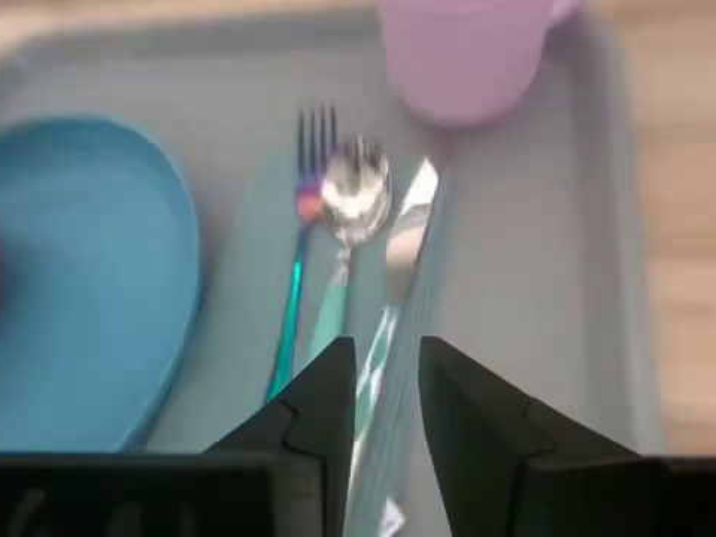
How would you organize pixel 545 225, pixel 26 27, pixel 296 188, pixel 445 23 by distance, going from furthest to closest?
1. pixel 26 27
2. pixel 296 188
3. pixel 545 225
4. pixel 445 23

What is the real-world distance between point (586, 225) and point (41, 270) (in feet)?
0.989

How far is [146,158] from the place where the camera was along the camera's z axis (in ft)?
0.917

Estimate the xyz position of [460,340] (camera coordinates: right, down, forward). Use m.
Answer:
(0.047, 0.034, 0.227)

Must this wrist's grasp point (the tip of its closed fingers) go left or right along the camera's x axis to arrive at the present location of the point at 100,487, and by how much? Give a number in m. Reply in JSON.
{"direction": "left", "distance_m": 0.026}

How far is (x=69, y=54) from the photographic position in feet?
1.185

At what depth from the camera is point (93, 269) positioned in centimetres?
27.2

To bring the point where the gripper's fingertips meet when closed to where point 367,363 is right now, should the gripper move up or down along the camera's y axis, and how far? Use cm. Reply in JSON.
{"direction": "down", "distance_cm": 2.5}

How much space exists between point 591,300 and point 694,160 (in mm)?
95

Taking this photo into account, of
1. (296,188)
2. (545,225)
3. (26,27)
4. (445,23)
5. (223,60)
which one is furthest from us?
(26,27)

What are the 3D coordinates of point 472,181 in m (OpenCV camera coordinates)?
(0.060, -0.046, 0.260)

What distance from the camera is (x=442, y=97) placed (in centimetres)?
25.4

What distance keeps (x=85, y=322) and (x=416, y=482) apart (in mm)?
192

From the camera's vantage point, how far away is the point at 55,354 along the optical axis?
254mm

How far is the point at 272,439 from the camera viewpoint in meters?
0.061

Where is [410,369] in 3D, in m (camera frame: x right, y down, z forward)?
(0.024, 0.046, 0.224)

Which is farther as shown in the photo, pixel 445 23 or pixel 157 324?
pixel 157 324

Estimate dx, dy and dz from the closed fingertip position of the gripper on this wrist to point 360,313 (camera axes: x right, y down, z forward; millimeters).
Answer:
(-6, 3, 129)

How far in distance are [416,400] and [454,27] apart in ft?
0.544

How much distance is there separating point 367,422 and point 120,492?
189 millimetres

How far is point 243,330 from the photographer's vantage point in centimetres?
24.3

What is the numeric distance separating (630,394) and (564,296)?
5.2 centimetres

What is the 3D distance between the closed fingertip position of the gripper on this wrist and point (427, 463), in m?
0.119

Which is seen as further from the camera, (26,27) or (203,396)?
(26,27)

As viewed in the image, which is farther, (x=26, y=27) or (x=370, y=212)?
(x=26, y=27)

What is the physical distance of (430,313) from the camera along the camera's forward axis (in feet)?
0.769

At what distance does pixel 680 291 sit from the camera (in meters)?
0.221
